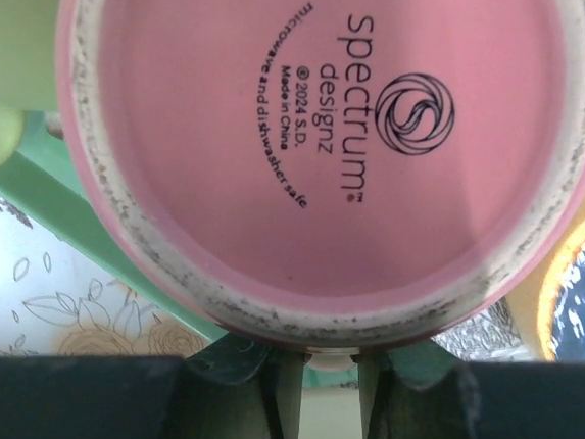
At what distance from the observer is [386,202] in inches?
3.04

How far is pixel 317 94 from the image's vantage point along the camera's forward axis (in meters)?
0.075

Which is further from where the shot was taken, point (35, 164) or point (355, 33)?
point (35, 164)

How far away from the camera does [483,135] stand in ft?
0.241

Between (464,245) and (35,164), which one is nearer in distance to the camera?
(464,245)

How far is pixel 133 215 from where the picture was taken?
0.080m

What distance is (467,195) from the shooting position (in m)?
0.075

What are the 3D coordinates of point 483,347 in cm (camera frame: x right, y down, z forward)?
(8.9, 6.0, 19.6)

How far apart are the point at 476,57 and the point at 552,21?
0.014 metres

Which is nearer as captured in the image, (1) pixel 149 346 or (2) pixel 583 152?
(2) pixel 583 152

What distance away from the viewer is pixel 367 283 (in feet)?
0.264

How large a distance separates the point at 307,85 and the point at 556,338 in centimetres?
13.9

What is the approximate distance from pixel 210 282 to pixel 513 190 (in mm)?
57

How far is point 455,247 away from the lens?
0.077 m

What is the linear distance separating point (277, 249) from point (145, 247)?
0.023 m

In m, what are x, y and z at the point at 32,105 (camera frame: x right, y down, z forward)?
(-0.076, -0.034, 0.138)

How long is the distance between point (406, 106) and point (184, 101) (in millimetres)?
38

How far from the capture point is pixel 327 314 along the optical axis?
81 millimetres

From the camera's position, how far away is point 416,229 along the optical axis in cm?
7.7

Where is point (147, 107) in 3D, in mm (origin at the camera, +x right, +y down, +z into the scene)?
(-25, -19, 78)

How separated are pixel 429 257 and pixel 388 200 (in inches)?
0.52
